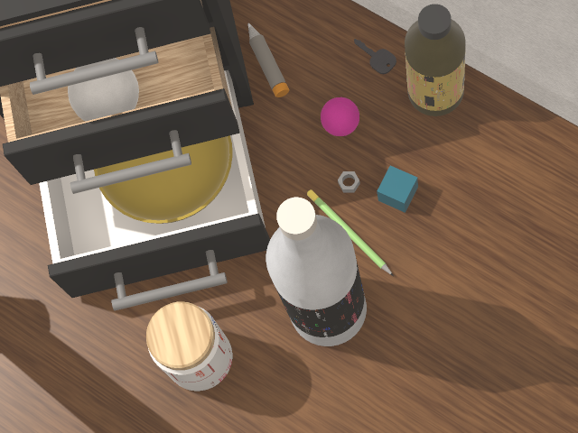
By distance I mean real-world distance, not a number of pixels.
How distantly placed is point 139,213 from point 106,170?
0.193 feet

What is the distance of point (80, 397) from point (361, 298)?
300 millimetres

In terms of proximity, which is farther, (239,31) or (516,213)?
(239,31)

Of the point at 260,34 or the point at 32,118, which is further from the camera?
the point at 260,34

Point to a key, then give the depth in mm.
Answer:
(378, 58), 1392 mm

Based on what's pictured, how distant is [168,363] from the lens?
1209 millimetres

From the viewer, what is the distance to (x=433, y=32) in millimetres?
1217

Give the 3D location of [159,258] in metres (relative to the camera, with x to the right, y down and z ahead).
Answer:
(-0.124, 0.040, 1.283)

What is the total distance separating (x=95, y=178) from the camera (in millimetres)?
1224

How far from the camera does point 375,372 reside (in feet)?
4.248

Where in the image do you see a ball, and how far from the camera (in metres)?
[104,94], 1.230 metres

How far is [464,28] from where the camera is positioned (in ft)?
6.842

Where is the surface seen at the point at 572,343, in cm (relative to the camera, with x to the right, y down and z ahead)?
(27.1, 12.2, 128.2)

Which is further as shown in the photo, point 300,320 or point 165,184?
point 165,184

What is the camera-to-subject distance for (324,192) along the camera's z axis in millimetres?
1357

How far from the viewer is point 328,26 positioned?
141.3 centimetres

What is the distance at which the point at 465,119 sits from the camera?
4.475ft

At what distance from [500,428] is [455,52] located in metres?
0.357
